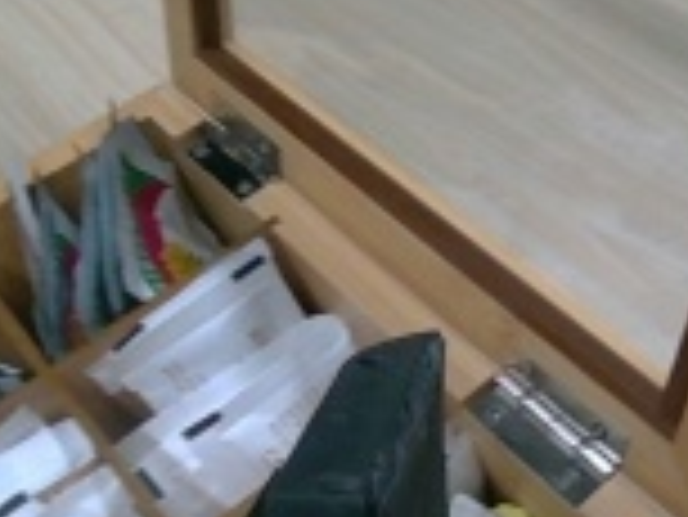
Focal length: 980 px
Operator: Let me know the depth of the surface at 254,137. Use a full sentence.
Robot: The depth of the surface at 254,137 is 29.9cm.
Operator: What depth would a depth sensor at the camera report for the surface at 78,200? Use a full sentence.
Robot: Measured from the camera, the surface at 78,200 is 32.0cm away.
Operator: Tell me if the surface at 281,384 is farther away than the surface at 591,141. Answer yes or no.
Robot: yes
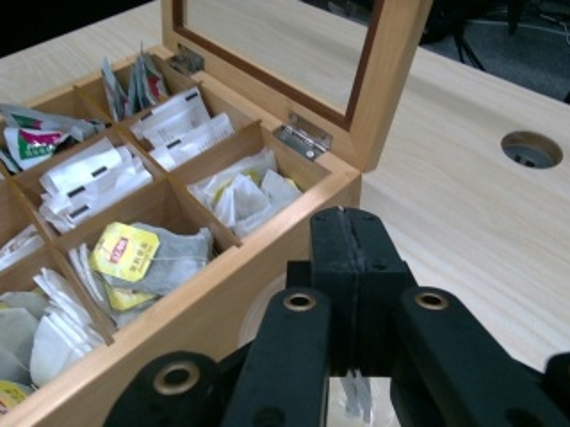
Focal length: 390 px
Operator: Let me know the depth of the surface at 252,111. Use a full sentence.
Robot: The depth of the surface at 252,111 is 26.2cm.
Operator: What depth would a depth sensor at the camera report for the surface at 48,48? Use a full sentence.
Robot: Measured from the camera, the surface at 48,48 is 50.9cm away.
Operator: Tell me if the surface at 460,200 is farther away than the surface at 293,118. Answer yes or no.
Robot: yes
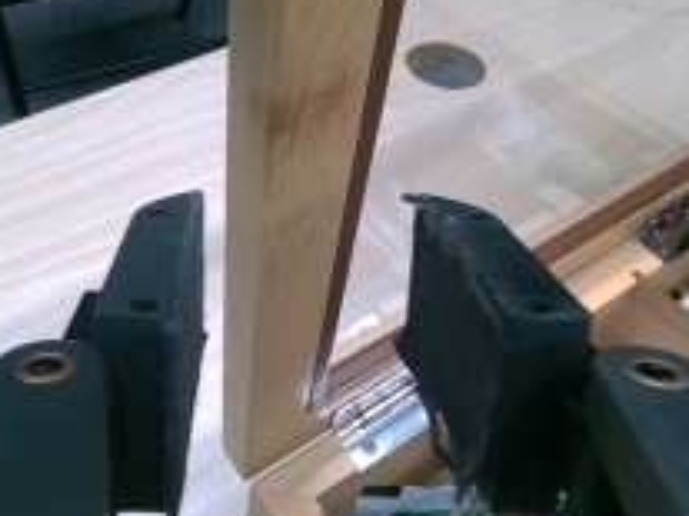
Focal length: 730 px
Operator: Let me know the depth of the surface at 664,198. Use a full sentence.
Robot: The depth of the surface at 664,198 is 27.2cm.
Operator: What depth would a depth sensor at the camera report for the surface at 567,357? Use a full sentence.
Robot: Measured from the camera, the surface at 567,357 is 7.9cm away.
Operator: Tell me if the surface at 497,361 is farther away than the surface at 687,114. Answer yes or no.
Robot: no
